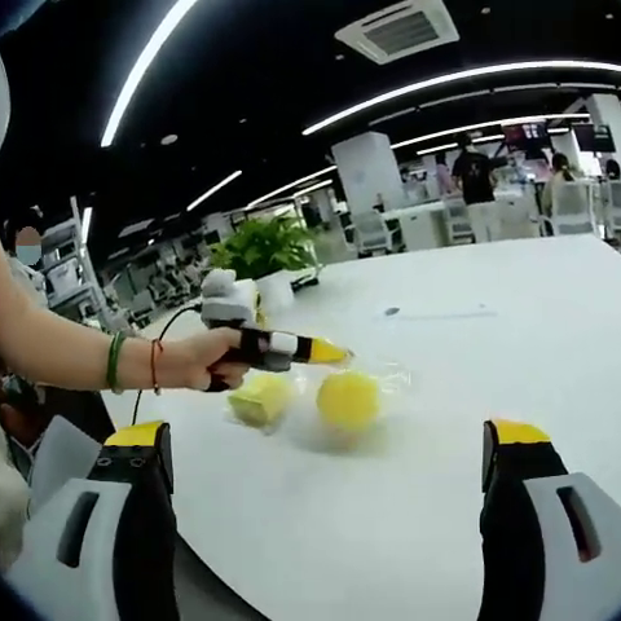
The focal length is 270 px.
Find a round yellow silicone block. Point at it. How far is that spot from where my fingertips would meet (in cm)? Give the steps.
Where the fingertips would meet: pixel (349, 417), depth ≈ 12.8 cm
Round yellow silicone block: pixel (348, 393), depth ≈ 29.8 cm
Forward = object depth - fingertip depth = 29.8 - 12.8 = 17.0 cm
Right of the fingertips ≈ 1.3 cm
Down from the fingertips ≈ 4.4 cm
Straight-line distance = √(forward² + right² + down²) = √(17.0² + 1.3² + 4.4²) = 17.6 cm
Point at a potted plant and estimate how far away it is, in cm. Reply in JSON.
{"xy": [265, 249], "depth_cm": 83.0}
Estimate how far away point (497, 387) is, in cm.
29.6
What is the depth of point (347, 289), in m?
0.912
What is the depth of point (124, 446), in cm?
7.2
